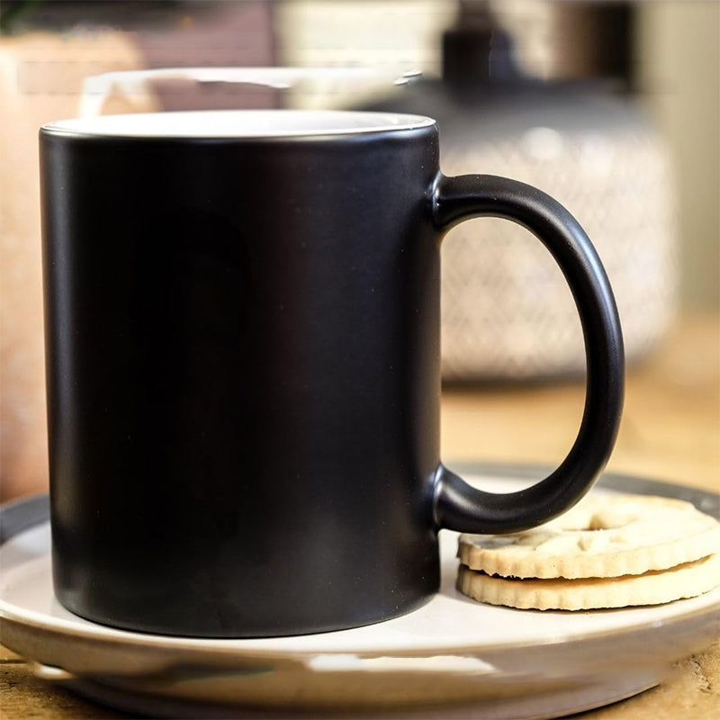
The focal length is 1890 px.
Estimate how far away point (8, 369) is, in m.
0.481
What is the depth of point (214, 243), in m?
0.344
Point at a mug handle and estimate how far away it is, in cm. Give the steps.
Position in the image: (597, 353)
Endpoints: (535, 188), (543, 520)
Apparent span = √((543 − 535)² + (520 − 188)²) = 332 px
True span ≈ 6.3 cm
Distance from the camera = focal length × true span / apparent span = 1890 × 6.3 / 332 = 35.9 cm
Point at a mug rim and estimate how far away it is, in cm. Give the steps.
Position in the image: (238, 123)
Endpoints: (41, 129), (436, 123)
Apparent span = √((436 − 41)² + (129 − 123)²) = 395 px
True span ≈ 8.5 cm
Distance from the camera = focal length × true span / apparent span = 1890 × 8.5 / 395 = 40.7 cm
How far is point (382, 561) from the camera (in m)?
0.361
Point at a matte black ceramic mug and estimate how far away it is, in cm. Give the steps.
Position in the image: (270, 367)
Endpoints: (247, 633), (292, 115)
Apparent span = √((292 − 247)² + (633 − 115)²) = 520 px
True span ≈ 9.7 cm
Distance from the camera = focal length × true span / apparent span = 1890 × 9.7 / 520 = 35.3 cm
